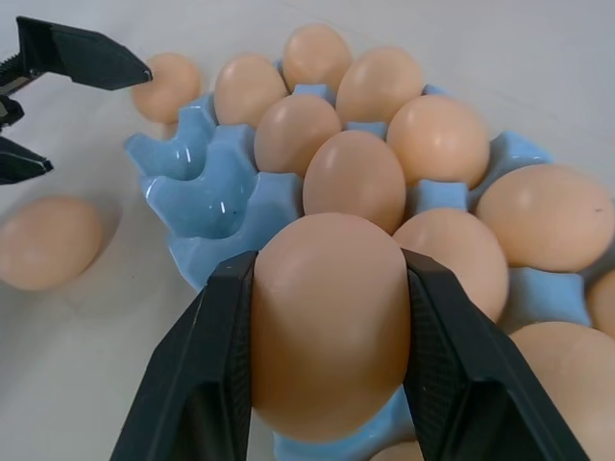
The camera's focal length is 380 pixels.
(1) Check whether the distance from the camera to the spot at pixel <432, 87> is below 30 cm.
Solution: Yes
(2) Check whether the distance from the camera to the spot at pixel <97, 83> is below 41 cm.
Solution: Yes
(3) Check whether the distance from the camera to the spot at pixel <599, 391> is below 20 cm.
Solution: Yes
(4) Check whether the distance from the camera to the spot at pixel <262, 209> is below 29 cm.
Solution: Yes
